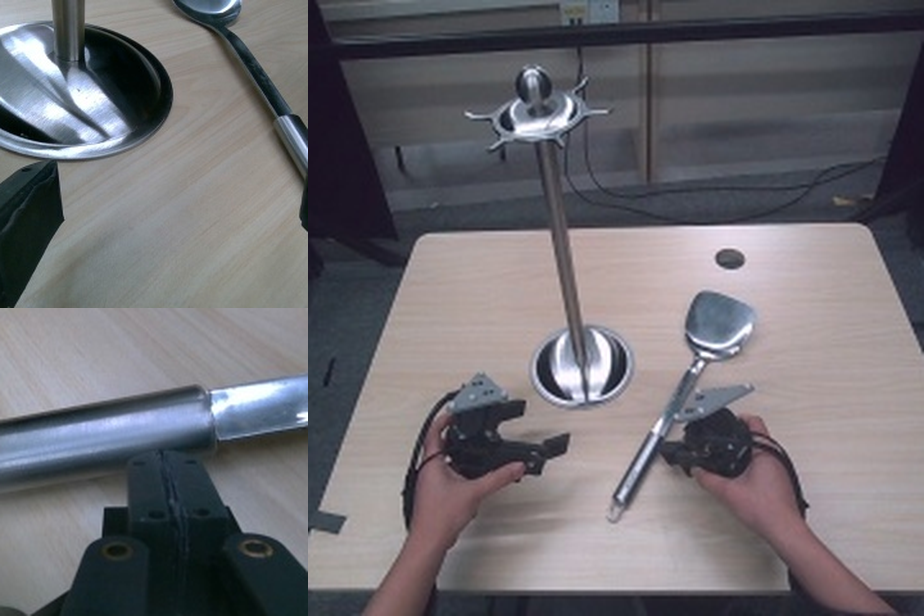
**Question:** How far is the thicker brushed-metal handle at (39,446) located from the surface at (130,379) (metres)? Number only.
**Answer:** 0.043

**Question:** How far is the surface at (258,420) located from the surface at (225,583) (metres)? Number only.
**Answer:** 0.057

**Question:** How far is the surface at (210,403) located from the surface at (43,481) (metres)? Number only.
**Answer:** 0.051

